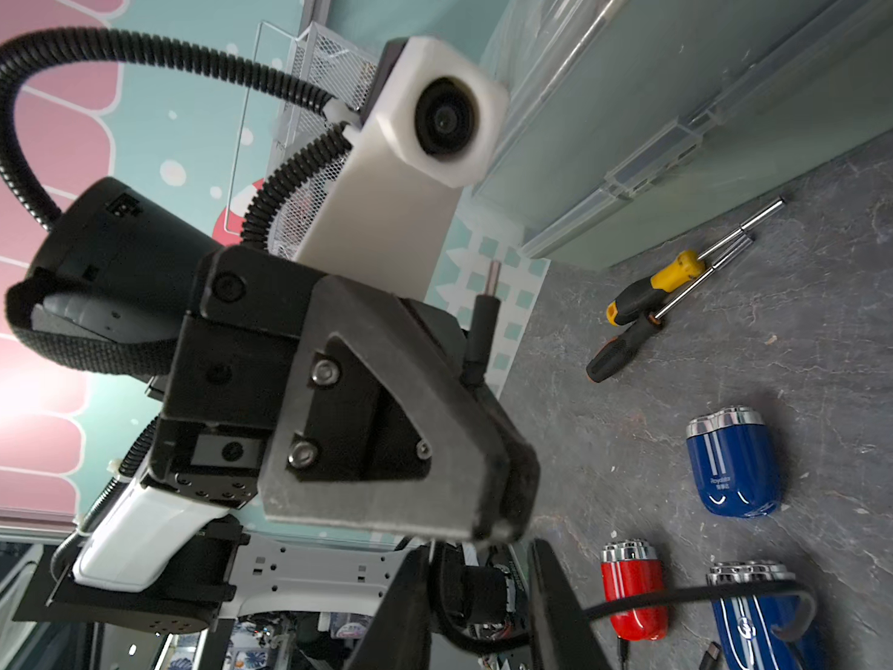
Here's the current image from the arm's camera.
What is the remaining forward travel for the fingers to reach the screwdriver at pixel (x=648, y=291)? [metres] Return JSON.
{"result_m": 0.329}
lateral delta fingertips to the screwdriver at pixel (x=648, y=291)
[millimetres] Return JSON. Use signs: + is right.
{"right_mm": 171}
